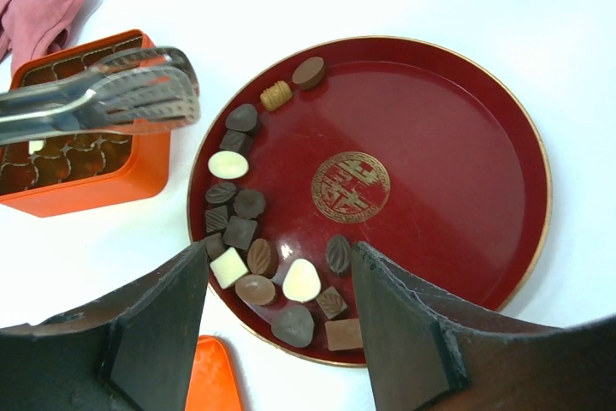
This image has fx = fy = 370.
For the dark-red plate @ (398,163) and the orange box @ (136,181), the object farther from the fingertips of the gripper is the orange box.
Decreasing the gripper's distance from the chocolate @ (293,325) requires a lateral move to the right.
In this shot, the vertical image direction of the chocolate @ (293,325) with respect to the dark-red plate @ (398,163) is down.
